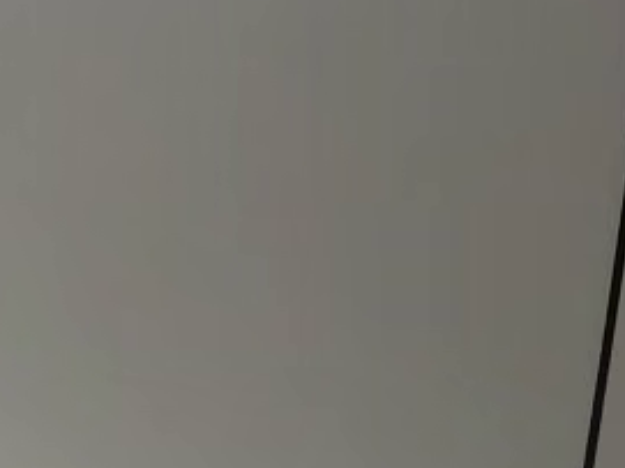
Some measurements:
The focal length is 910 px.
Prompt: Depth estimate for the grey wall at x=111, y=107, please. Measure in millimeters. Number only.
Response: 387

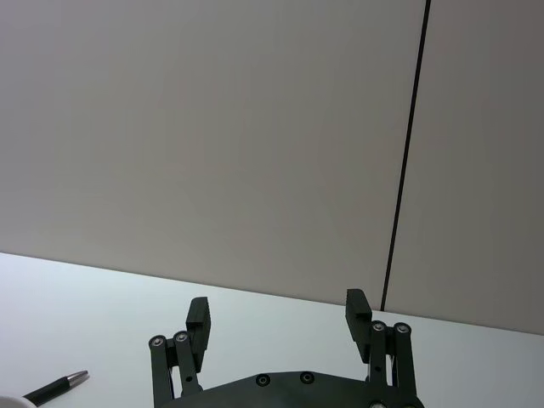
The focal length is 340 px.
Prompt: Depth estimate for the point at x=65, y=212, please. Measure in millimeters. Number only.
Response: 483

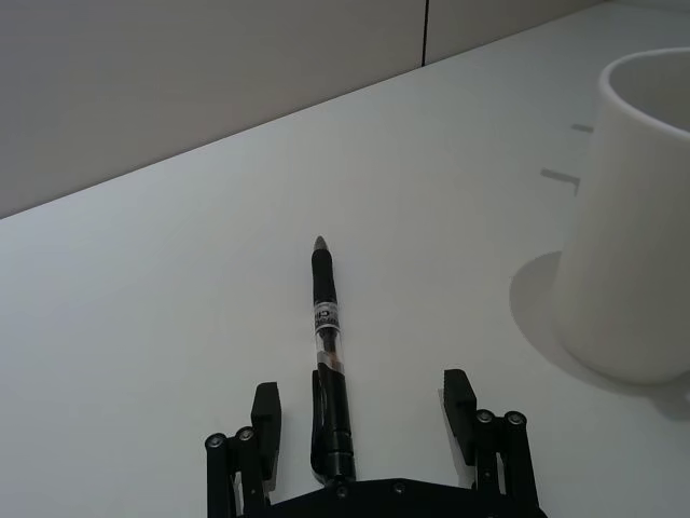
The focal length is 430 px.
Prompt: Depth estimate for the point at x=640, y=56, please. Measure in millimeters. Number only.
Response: 153

